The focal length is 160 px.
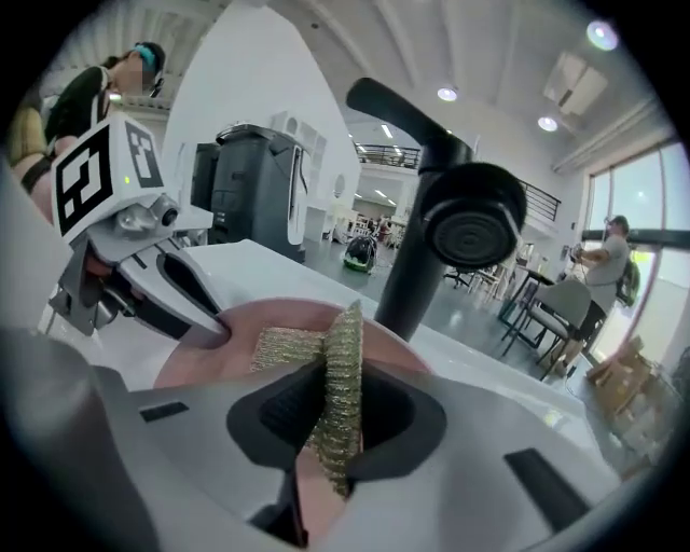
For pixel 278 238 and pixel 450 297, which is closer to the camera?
pixel 278 238

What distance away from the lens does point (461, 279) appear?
2540 millimetres

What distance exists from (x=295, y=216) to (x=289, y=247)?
0.842 feet

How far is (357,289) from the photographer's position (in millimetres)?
1416

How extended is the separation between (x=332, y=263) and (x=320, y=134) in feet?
7.567

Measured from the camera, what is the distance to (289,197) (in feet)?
3.529

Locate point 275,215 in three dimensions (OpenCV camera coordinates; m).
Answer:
(-0.454, -0.432, 1.025)

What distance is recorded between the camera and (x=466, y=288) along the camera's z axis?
8.702ft

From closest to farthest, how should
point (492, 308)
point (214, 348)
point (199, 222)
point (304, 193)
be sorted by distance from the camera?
point (214, 348) < point (199, 222) < point (304, 193) < point (492, 308)

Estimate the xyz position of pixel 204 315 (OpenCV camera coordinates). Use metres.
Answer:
(-0.107, 0.029, 0.103)

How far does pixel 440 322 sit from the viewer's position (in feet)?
4.076

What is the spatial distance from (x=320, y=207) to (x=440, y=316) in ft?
7.432

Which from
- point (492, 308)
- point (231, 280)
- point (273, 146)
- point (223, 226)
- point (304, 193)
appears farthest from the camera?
point (492, 308)

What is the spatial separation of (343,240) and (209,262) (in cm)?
311.8

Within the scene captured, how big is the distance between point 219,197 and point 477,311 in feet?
9.476

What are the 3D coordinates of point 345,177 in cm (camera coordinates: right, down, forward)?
(8.6, -233.9, 340.7)

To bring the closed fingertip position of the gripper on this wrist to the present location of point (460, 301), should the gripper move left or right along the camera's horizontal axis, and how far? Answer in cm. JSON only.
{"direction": "right", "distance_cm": 162.5}

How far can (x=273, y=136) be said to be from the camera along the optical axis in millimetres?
750

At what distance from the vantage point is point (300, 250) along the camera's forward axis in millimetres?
1440

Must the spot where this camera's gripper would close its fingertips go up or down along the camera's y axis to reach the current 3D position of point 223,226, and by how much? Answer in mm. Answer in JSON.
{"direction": "up", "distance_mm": 399}

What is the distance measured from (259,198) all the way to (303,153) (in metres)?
0.517

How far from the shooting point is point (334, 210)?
10.053 ft

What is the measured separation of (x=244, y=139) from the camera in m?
0.727

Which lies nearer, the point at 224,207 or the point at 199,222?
the point at 199,222

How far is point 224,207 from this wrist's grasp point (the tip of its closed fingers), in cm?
120.9

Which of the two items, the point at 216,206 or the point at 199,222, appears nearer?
the point at 199,222

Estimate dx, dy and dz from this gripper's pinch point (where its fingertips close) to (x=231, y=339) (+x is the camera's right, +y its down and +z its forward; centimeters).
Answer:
(-9.2, 0.2, 1.8)
